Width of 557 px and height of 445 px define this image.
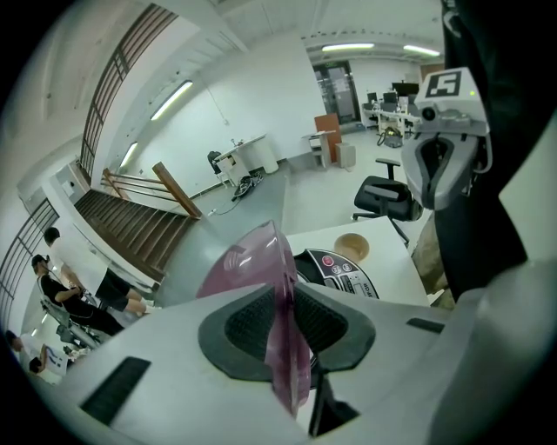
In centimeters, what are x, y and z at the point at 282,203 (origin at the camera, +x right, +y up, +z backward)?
(0.9, 21.1, -166.2)

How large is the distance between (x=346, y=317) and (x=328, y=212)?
5.668 feet

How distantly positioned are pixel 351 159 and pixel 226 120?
260.3 centimetres

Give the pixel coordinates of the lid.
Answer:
[253,264]

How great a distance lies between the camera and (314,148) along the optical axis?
2.240m

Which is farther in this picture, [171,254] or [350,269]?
[171,254]

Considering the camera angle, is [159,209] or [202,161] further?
[202,161]

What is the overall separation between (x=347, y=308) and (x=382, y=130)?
16.439ft

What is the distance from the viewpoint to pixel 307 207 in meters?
1.880

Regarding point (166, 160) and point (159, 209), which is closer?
point (159, 209)

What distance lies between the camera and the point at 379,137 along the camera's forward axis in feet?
9.533

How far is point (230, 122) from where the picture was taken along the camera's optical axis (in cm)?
221.3

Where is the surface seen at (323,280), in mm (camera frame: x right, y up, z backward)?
(67, -97, -196)

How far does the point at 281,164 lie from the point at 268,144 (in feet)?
1.816

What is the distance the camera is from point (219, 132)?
2.354 meters

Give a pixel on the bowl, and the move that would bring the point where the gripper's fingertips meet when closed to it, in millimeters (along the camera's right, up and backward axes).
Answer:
(352, 247), offset (241, -43, -317)

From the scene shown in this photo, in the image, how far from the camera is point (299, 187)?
230.1 cm

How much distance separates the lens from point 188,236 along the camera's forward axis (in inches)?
77.43

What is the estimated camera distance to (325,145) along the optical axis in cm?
220.6
